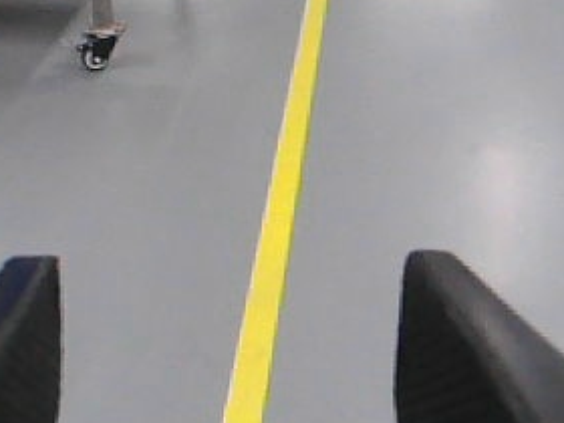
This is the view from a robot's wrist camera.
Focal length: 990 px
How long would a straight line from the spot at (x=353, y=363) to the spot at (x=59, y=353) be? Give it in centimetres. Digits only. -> 149.6
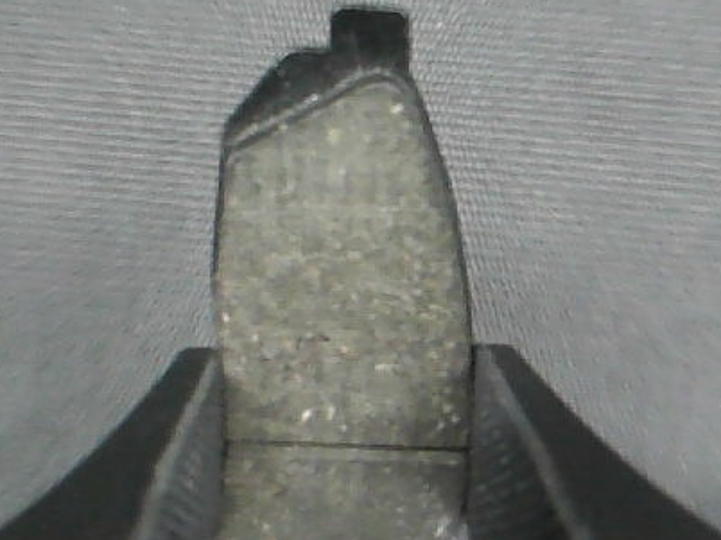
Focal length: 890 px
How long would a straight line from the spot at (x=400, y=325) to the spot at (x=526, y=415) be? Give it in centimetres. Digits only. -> 2.5
